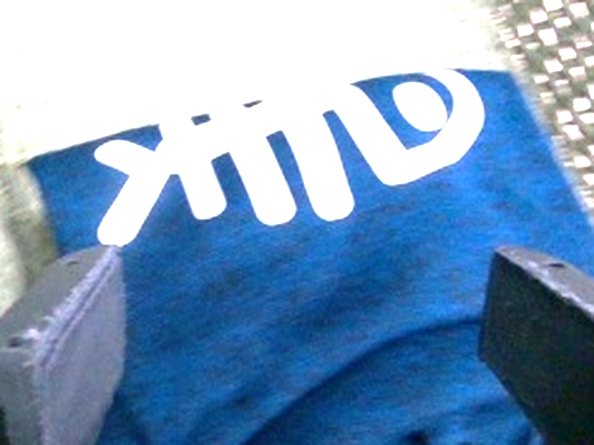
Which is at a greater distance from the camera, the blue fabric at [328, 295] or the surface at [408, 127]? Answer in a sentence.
The surface at [408, 127], it's more distant.
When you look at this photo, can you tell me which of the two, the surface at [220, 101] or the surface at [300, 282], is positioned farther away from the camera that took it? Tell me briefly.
The surface at [220, 101].
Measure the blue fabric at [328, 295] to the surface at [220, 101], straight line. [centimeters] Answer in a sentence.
The distance is about 11.8 cm.
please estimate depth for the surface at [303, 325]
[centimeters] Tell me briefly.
Depth: 16.7 cm.
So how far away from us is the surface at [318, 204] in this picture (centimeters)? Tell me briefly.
18.0 cm.
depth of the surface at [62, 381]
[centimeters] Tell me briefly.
About 7.1 cm from the camera.
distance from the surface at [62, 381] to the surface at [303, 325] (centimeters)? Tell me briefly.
About 10.3 cm.
